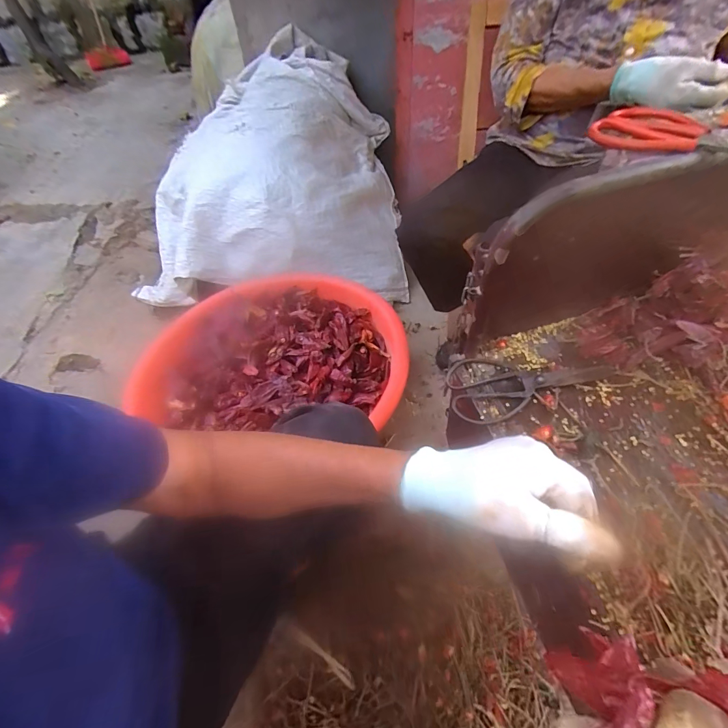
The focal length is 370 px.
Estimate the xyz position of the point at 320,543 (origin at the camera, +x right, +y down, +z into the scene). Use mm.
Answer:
(-83, 341, 711)

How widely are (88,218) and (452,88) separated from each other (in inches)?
57.70

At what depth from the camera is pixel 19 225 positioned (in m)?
1.481

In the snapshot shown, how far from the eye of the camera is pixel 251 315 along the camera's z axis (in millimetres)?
896

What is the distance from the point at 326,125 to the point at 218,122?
299 mm

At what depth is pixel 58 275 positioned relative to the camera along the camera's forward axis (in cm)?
129.8

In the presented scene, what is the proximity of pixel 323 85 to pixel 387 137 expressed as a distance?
239 millimetres

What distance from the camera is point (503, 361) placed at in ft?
1.648

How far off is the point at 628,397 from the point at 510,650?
0.459 meters

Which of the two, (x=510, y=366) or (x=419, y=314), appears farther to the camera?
(x=419, y=314)

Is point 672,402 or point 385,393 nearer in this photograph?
point 672,402

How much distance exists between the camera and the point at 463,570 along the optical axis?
67.3cm

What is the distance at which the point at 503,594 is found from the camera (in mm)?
659

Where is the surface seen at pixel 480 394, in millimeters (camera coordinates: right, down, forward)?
(148, 38, 476)

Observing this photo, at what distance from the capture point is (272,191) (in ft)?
3.225

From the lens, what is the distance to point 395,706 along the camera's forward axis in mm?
570

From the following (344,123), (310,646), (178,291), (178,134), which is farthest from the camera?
(178,134)

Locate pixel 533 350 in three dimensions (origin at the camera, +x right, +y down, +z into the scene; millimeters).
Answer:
(232, -19, 513)

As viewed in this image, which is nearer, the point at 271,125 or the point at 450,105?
the point at 271,125

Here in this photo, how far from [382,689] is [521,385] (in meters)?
0.521

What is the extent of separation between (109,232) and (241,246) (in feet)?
2.693

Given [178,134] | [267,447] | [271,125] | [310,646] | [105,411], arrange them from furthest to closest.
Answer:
[178,134], [271,125], [310,646], [267,447], [105,411]

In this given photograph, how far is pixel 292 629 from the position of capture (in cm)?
63.5
